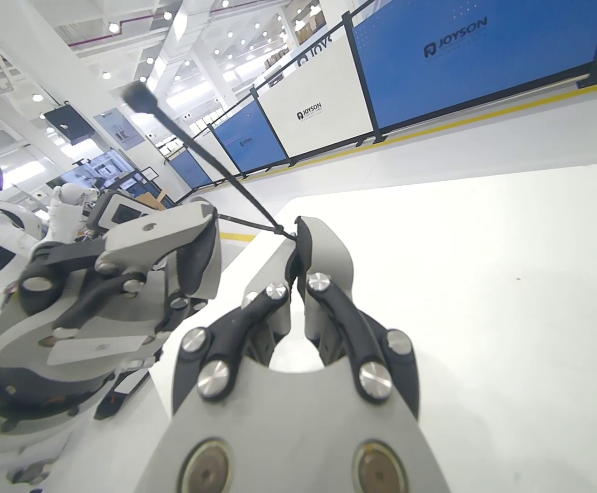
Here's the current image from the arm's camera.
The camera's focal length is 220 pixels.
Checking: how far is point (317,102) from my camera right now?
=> 2.398 metres
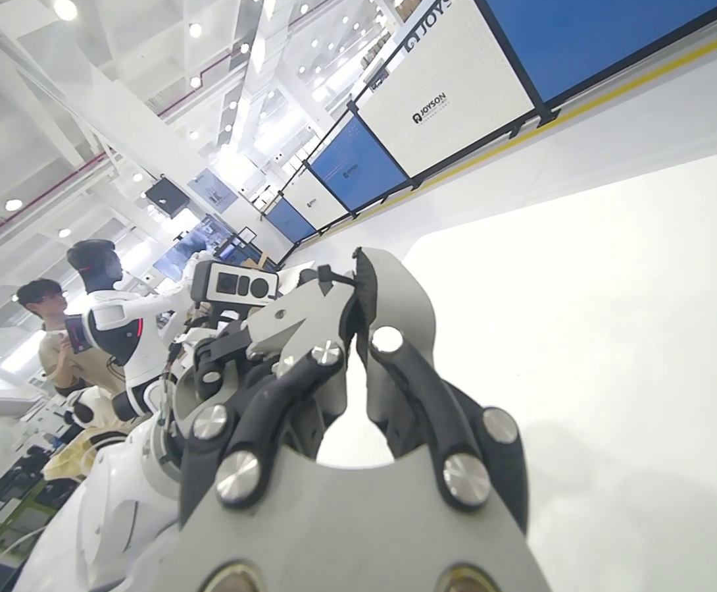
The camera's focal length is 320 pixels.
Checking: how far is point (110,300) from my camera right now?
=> 1.403 metres
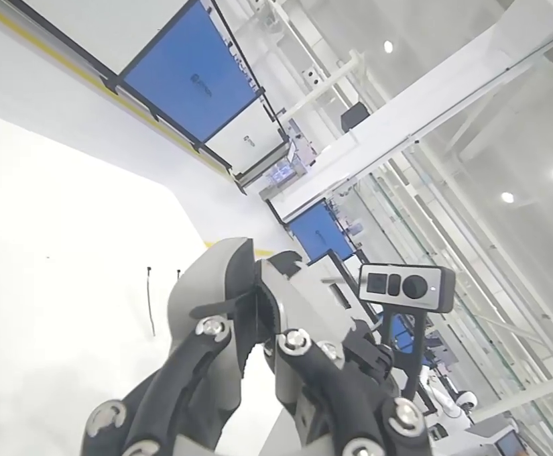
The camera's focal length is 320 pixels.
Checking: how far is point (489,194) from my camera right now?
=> 4.150 metres
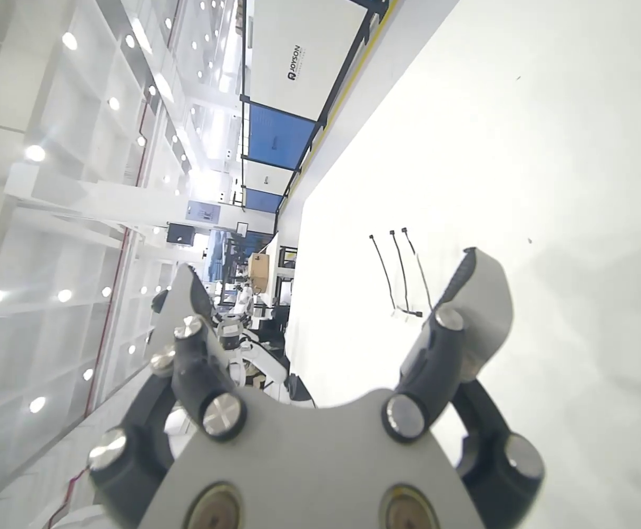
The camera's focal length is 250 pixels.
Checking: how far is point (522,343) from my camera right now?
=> 0.168 metres
